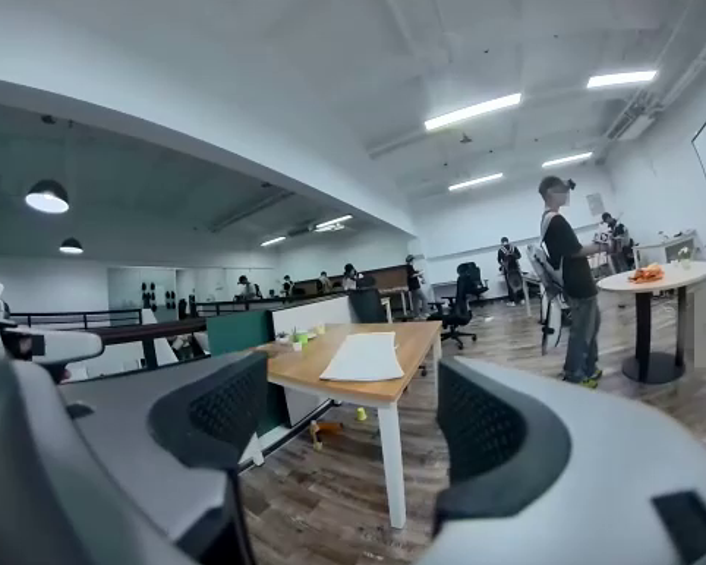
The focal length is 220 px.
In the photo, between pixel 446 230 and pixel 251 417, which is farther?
pixel 446 230

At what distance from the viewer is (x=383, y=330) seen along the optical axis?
1511mm

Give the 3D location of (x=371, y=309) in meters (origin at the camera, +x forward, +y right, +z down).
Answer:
(2.486, 0.205, 0.308)

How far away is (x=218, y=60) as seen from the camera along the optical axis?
3.575 feet

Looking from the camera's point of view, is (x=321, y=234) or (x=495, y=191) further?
(x=321, y=234)

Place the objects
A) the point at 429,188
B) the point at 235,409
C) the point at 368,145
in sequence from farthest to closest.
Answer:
the point at 429,188
the point at 368,145
the point at 235,409

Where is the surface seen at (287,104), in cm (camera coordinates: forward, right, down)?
(182.7, -70.7, -186.7)

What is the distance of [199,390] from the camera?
0.059 meters

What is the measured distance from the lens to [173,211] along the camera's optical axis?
460.8 cm

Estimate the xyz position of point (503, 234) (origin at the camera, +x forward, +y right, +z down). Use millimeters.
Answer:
(4651, 3656, -1058)

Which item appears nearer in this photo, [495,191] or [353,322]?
[353,322]

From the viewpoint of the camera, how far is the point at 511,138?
3257 millimetres

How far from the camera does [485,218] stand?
478.8 centimetres

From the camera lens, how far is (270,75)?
1.577 metres

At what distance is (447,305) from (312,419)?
2.435 m

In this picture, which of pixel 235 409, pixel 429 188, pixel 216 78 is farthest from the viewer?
pixel 429 188

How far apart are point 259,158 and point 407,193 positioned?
447.9 cm

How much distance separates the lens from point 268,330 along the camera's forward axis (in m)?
1.504

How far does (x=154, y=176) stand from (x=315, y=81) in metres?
3.639

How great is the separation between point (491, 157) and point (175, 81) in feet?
18.177

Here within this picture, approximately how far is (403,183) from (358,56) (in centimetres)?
337.9

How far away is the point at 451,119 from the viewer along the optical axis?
2007 millimetres

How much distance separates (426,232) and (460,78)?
3771mm
